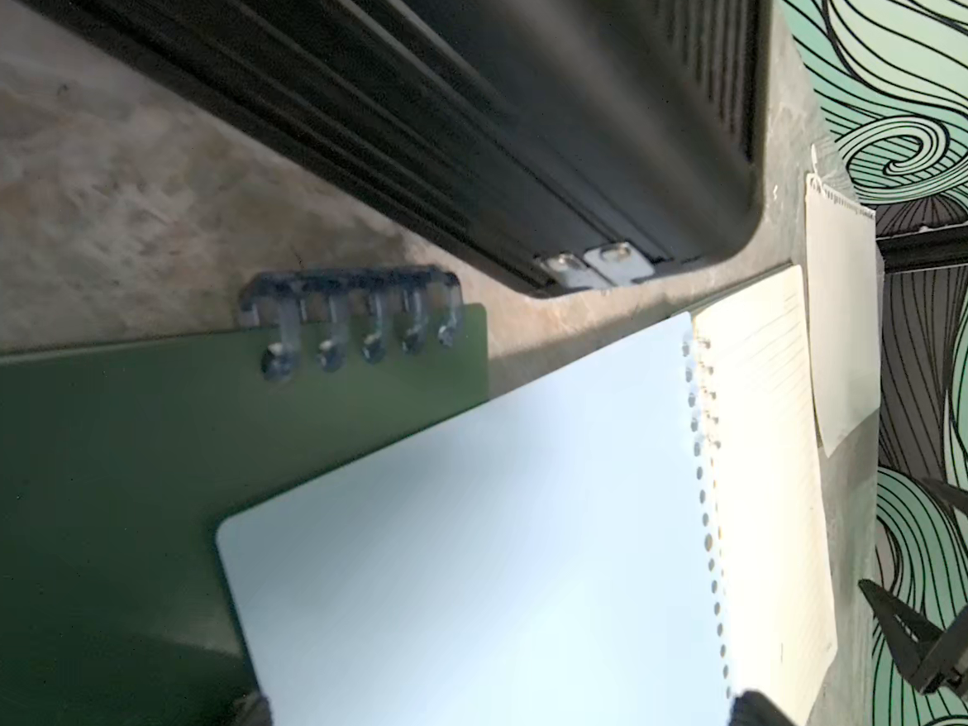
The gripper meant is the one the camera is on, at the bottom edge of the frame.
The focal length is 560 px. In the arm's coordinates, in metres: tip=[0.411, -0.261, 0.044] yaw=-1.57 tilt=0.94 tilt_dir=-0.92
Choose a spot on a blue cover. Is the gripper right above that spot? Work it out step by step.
Blue cover: pixel (484, 578)
Where the gripper would land: (395, 661)
Error right in the picture ≈ 0.025 m
Error up in the picture ≈ 0.011 m
Picture right, in the arm's axes = (cos(yaw), sin(yaw)) = (cos(-1.57), sin(-1.57)) = (0.001, -1.000)
Picture up, in the arm's axes = (-sin(yaw), cos(yaw)) = (1.000, 0.001)
Move = error right × picture right + error up × picture up = 0.025 × (0.001, -1.000) + 0.011 × (1.000, 0.001) = (0.011, -0.025) m
Goal = tip + move = (0.411, -0.261) + (0.011, -0.025) = (0.422, -0.286) m
Distance to move = √(0.011² + (-0.025)²) = 0.027 m
Lined up (within 0.02 m)? 0.027 ≥ 0.02, so no
